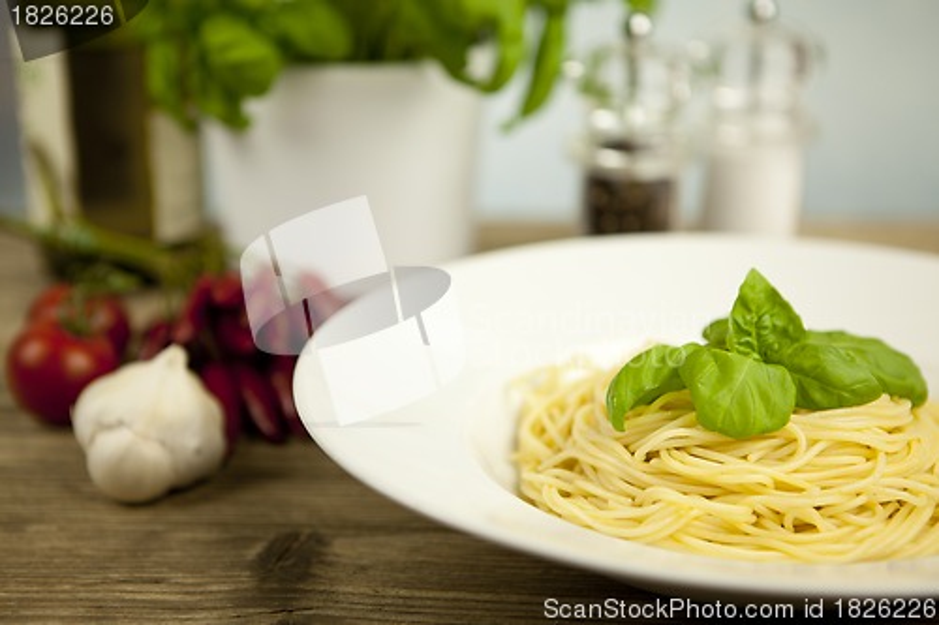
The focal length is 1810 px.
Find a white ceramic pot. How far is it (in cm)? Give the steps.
Position in the image: (354, 156)
Opposite edges: (205, 154), (474, 156)
Apparent span = √((474 − 205)² + (156 − 154)²) = 269 px
Actual span ≈ 12.4 cm
Distance from the camera = focal length × actual span ÷ apparent span = 1810 × 12.4 ÷ 269 = 83.4 cm
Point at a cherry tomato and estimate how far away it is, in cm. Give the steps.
Position in the image: (55, 368)
Opposite edges: (12, 391), (109, 342)
Apparent span = √((109 − 12)² + (391 − 342)²) = 109 px
Actual span ≈ 4.2 cm
Distance from the camera = focal length × actual span ÷ apparent span = 1810 × 4.2 ÷ 109 = 69.7 cm
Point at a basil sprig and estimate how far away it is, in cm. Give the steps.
Position in the image: (765, 370)
Opposite edges: (611, 381), (911, 363)
Apparent span = √((911 − 611)² + (381 − 363)²) = 301 px
Actual span ≈ 9.6 cm
Distance from the camera = focal length × actual span ÷ apparent span = 1810 × 9.6 ÷ 301 = 57.7 cm
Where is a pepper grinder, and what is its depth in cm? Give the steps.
Position in the image: (631, 134)
Opposite edges: (626, 231), (637, 14)
Apparent span = √((637 − 626)² + (231 − 14)²) = 217 px
Actual span ≈ 10.4 cm
Distance from the camera = focal length × actual span ÷ apparent span = 1810 × 10.4 ÷ 217 = 86.7 cm
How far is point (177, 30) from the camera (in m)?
0.805
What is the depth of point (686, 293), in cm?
69.8
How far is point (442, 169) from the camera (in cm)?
85.3
